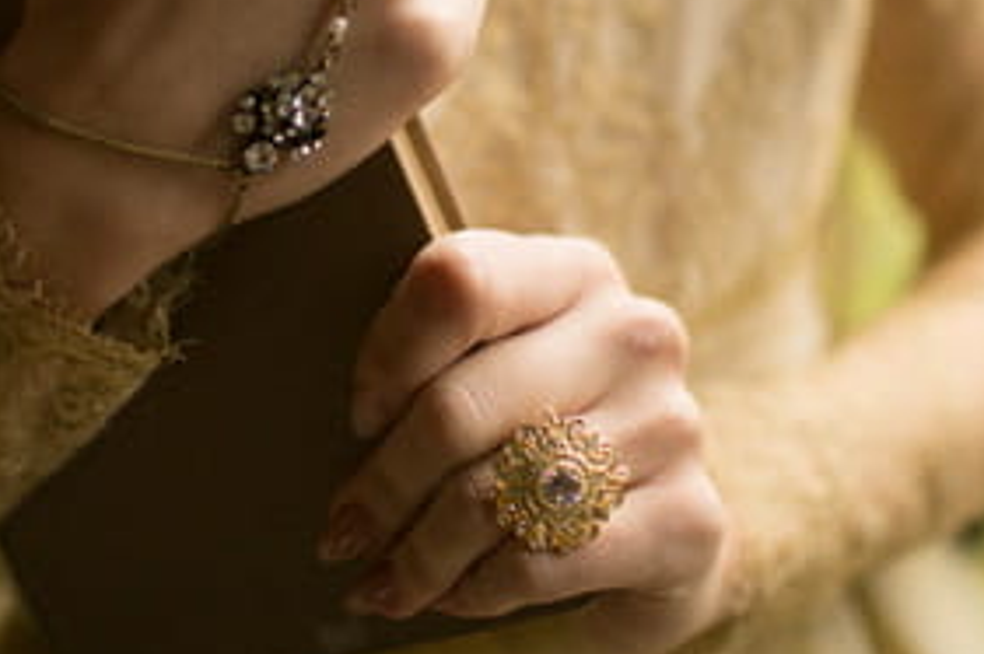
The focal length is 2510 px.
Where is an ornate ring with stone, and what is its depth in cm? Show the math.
Position in the image: (558, 484)
Endpoints: (516, 540), (593, 431)
Apparent size = sqrt((593 - 516)^2 + (540 - 431)^2) = 133 px
True size: about 2.7 cm
Distance = focal length * true size / apparent size = 2510 * 2.7 / 133 = 51.0 cm
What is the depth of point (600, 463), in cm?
51.1
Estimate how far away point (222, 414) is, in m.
0.544
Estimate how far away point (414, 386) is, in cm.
51.3
